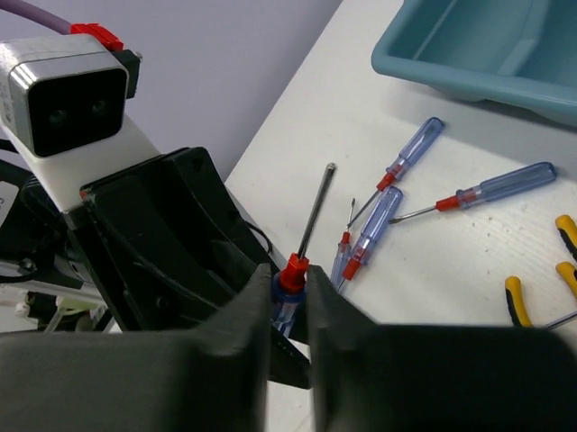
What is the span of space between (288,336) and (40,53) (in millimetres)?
152

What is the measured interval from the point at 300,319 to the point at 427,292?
0.227 meters

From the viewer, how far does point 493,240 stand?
0.321 m

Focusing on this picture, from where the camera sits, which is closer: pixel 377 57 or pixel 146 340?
pixel 146 340

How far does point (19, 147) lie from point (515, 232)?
14.06 inches

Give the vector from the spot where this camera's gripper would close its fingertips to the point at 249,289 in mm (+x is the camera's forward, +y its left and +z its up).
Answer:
(-37, 12, 1)

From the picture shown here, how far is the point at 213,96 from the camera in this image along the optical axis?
26.80 inches

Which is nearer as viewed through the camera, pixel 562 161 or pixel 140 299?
pixel 140 299

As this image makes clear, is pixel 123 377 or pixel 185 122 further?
pixel 185 122

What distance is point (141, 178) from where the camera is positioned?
6.57 inches

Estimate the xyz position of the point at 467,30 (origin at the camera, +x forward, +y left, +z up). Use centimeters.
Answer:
(40.1, -20.0, 21.6)

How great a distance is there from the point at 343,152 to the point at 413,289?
227mm

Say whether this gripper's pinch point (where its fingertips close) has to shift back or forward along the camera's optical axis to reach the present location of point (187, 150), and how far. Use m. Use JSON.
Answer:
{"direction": "forward", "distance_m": 0.031}

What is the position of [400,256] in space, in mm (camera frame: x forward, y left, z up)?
(382, -116, -40)

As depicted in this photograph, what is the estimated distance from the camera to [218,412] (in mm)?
57

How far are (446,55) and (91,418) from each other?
46.9 cm

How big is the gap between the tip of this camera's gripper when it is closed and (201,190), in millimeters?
64

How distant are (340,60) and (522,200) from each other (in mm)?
394

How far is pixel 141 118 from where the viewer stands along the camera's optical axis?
645 millimetres

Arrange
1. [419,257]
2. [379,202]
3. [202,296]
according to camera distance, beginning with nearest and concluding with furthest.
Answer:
[202,296]
[419,257]
[379,202]

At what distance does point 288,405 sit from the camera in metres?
0.403

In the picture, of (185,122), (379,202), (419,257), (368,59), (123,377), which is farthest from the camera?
(185,122)

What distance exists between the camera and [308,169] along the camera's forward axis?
548 millimetres

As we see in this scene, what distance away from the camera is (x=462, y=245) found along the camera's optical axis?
1.115 feet

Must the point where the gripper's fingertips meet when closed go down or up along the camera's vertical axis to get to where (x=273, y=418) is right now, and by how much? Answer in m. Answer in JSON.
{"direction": "down", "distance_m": 0.211}

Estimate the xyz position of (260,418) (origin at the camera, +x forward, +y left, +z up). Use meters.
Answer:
(0.099, 0.009, -0.056)

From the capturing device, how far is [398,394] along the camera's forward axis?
35mm
